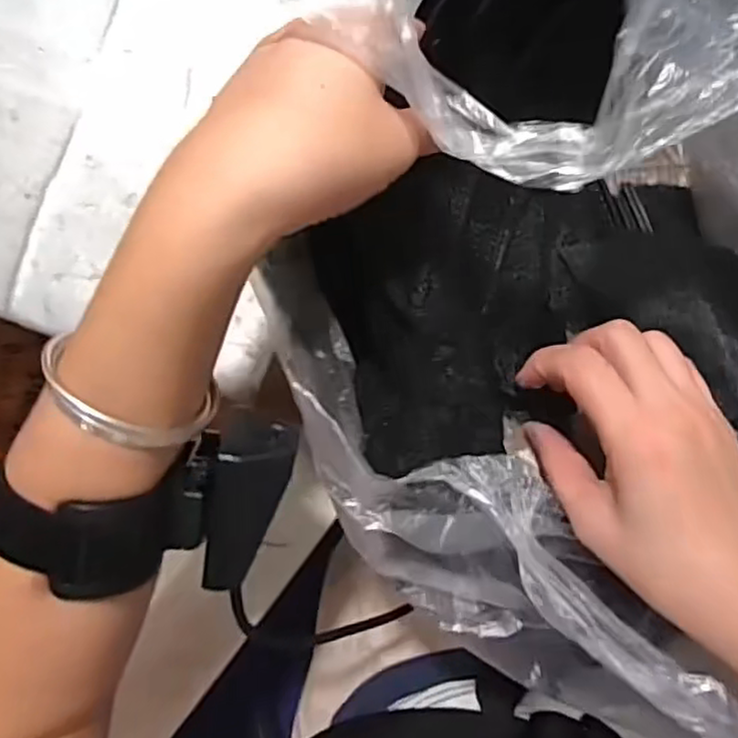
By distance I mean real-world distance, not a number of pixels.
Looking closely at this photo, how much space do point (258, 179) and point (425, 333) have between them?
129 mm

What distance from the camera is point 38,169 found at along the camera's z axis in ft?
1.264

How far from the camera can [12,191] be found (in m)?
0.384

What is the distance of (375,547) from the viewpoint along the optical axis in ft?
1.020

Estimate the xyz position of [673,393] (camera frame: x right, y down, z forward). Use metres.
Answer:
(0.133, 0.009, 0.293)

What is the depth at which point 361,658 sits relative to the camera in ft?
1.622

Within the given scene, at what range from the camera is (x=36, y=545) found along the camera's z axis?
255 millimetres

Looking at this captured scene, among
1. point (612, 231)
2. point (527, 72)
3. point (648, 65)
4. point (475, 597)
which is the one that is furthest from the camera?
point (612, 231)

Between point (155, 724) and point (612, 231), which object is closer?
point (612, 231)

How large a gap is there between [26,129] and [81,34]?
6.2 centimetres

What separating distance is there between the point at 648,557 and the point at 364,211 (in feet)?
0.605

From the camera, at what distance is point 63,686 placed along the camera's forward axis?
274 millimetres

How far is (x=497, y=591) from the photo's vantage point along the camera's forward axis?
12.49 inches

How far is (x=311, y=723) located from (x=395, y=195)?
382mm

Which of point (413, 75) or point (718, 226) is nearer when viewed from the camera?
point (413, 75)

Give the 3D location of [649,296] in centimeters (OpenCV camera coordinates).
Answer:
(14.7, -3.8, 34.5)

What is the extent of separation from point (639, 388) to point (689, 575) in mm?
76

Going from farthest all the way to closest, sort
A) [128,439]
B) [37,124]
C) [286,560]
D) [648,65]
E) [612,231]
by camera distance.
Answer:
[286,560] → [37,124] → [612,231] → [128,439] → [648,65]

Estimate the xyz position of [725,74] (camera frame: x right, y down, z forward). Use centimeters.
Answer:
(12.5, -10.2, 21.6)

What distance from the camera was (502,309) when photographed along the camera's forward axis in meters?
0.339

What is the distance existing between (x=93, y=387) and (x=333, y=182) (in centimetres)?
10.3

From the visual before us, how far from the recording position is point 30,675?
0.875ft

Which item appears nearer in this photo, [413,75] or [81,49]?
[413,75]
